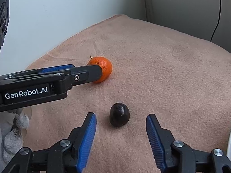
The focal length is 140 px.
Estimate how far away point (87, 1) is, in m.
0.311
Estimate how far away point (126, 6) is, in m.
0.408
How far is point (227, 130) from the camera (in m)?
0.122
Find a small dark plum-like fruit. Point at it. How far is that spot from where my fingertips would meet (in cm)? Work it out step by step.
Where the fingertips would meet: pixel (120, 120), depth ≈ 12.9 cm
Small dark plum-like fruit: pixel (120, 115), depth ≈ 15.4 cm
Forward = object depth − fingertip depth = 15.4 − 12.9 = 2.5 cm
Right of the fingertips ≈ 0.0 cm
Down from the fingertips ≈ 0.0 cm
Total distance = √(forward² + right² + down²) = √(2.5² + 0.0² + 0.0²) = 2.5 cm
